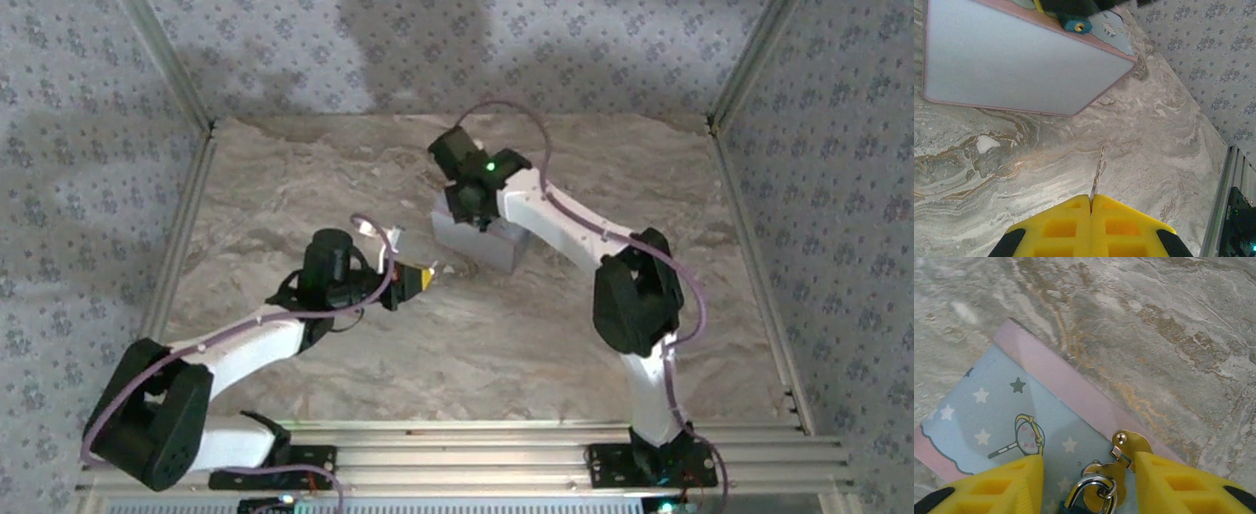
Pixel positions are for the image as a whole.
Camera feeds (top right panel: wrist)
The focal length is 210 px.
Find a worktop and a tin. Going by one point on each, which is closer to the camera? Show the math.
Worktop: at (1021, 155), depth: about 22.2 cm
Tin: at (1010, 64), depth: about 16.8 cm
Depths: 16.8 < 22.2
Answer: tin
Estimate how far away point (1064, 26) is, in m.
0.148
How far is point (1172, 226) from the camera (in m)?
0.309
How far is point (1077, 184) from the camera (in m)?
0.246
